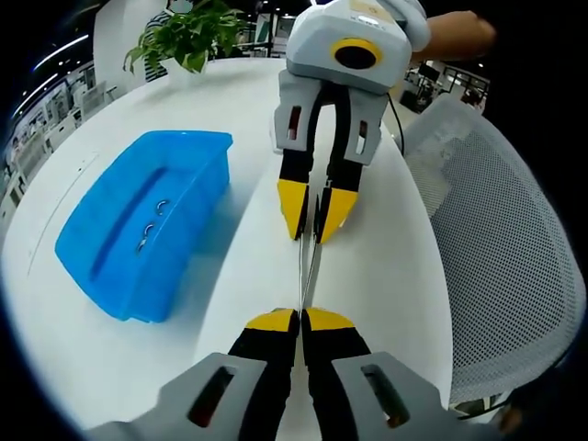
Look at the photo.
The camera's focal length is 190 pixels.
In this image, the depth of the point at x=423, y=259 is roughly 0.16 metres.
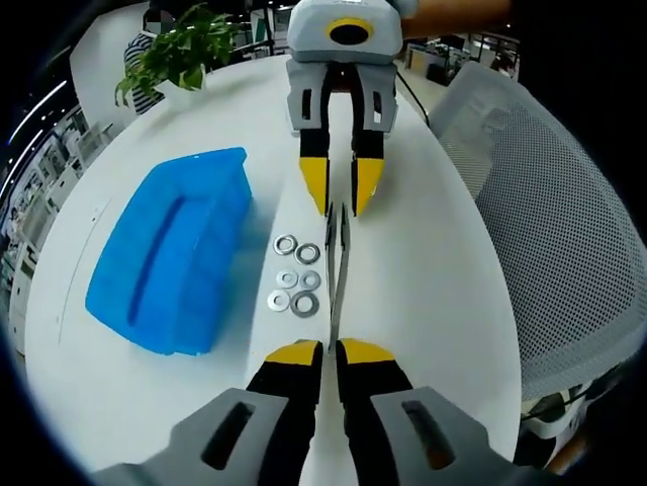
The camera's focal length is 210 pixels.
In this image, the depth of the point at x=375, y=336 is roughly 0.13 metres.
